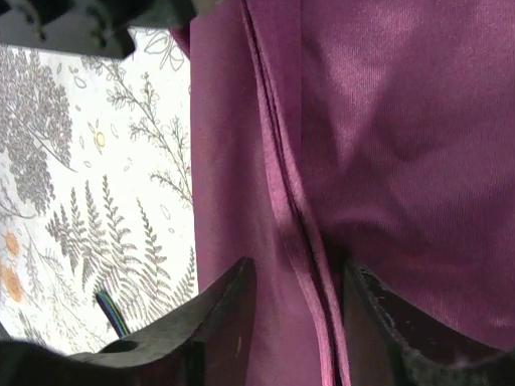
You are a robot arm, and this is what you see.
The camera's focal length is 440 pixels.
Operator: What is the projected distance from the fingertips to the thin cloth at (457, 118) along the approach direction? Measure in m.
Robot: 0.016 m
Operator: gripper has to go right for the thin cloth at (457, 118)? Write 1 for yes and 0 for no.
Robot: 1
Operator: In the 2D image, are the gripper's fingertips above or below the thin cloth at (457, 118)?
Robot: below
